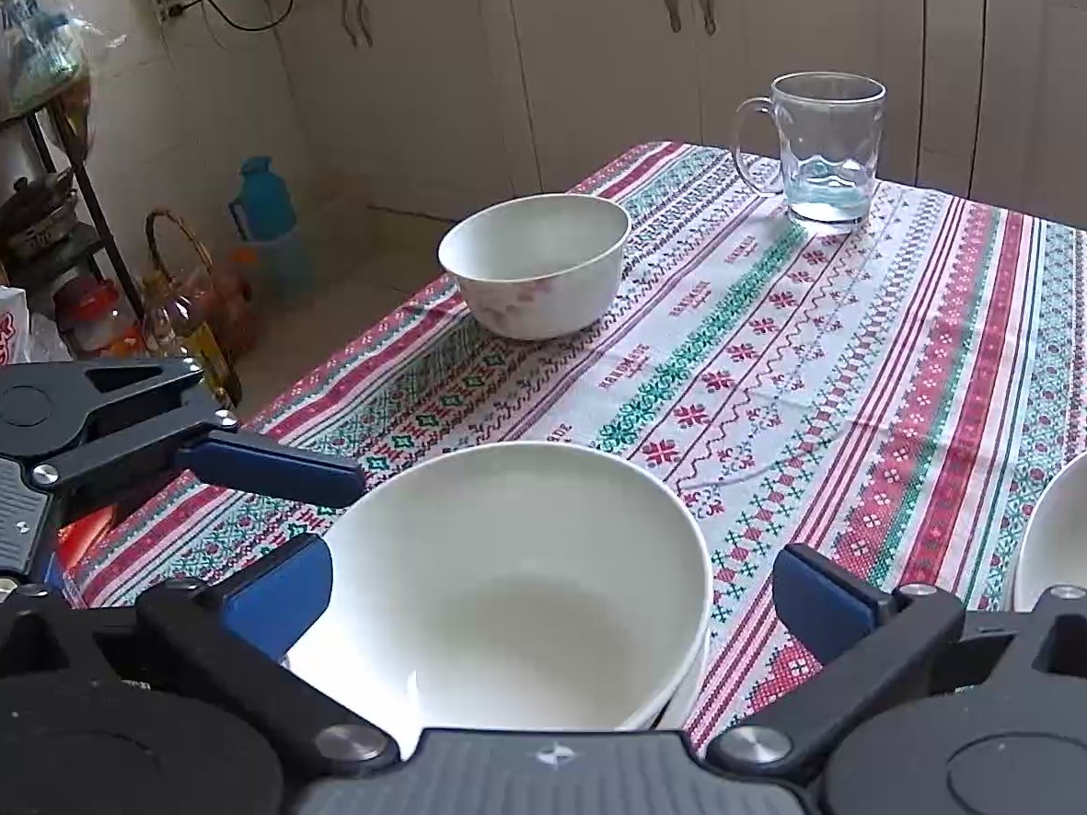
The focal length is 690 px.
**Question:** If every pixel's x is replaced by the image width minus x, which side of the mug near (826, 114) does the blue bottle near (263, 213) land on, right or left?
**Answer:** right

**Question:** Would pulling the mug near (826, 114) to the left bring it closer to the centre of the photo?
**Answer:** yes

**Question:** If the rule is 'grab the blue bottle near (263, 213) unless it is closer to the camera than the mug near (826, 114)', should the blue bottle near (263, 213) be grabbed?
**Answer:** yes

**Question:** Suppose both were swapped for identical balls at the same spots. Which ball would appear larger, the mug near (826, 114) or the blue bottle near (263, 213)?
**Answer:** the mug

